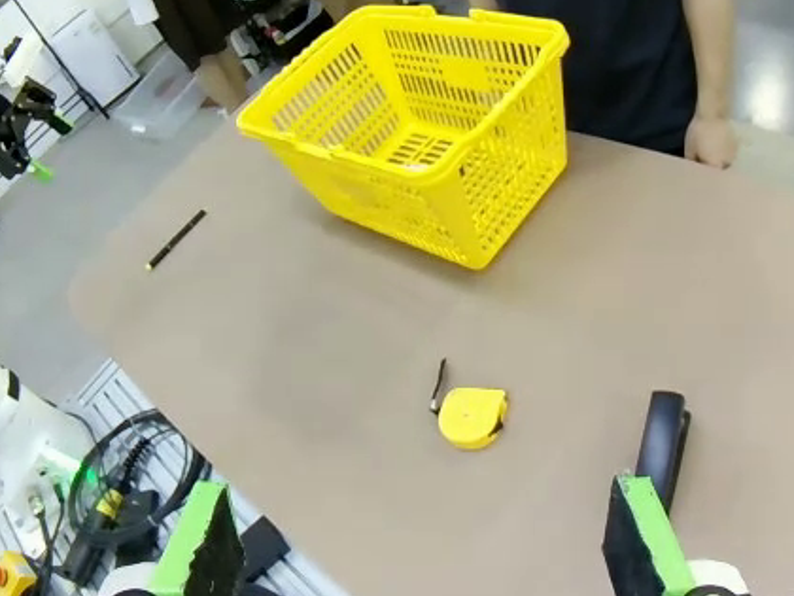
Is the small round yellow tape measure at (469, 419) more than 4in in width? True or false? false
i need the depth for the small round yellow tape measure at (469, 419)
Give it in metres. about 0.629m
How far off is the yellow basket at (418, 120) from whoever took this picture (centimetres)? about 97.0cm
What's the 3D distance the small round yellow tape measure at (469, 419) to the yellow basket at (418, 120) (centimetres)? about 49.6cm
